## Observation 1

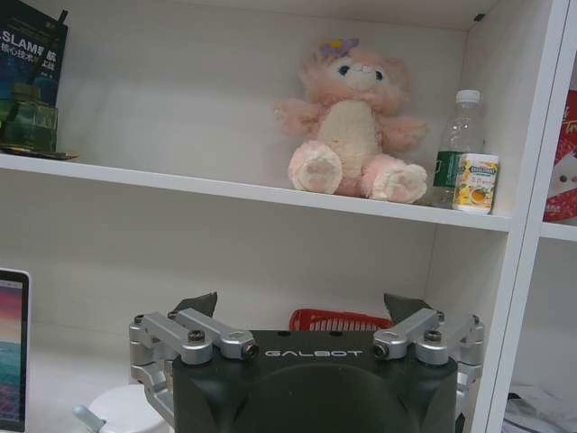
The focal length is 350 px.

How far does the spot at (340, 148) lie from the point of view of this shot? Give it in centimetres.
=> The range from the camera to the spot at (340, 148) is 53.7cm.
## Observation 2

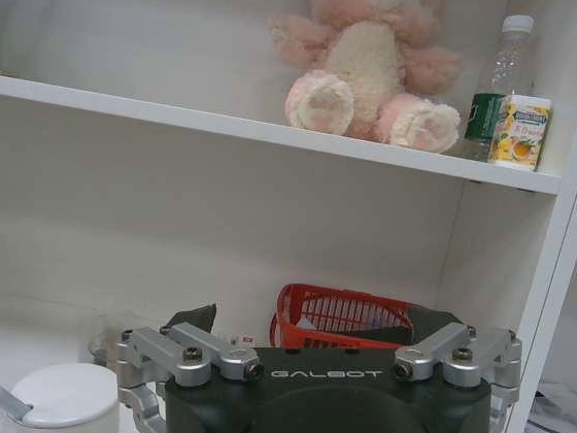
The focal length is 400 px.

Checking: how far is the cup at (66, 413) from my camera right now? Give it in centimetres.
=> The range from the camera to the cup at (66, 413) is 31.0cm.
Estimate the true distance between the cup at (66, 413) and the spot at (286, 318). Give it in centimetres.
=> From the cup at (66, 413) to the spot at (286, 318) it is 33.7cm.
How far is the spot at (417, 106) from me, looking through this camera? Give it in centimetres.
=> The z-distance from the camera to the spot at (417, 106) is 42.7cm.
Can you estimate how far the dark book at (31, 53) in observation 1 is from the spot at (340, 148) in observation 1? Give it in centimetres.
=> Between the spot at (340, 148) in observation 1 and the dark book at (31, 53) in observation 1, the distance is 57.5cm.
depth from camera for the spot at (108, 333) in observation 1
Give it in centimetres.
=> The spot at (108, 333) in observation 1 appears at a camera distance of 72.4cm.
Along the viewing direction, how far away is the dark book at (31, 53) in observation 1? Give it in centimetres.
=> Seen from the camera, the dark book at (31, 53) in observation 1 lies at a depth of 62.6cm.
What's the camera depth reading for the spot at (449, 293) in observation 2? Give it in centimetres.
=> The range from the camera to the spot at (449, 293) in observation 2 is 60.8cm.
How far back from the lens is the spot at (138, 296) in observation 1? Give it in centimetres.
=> The spot at (138, 296) in observation 1 sits 72.1cm from the camera.
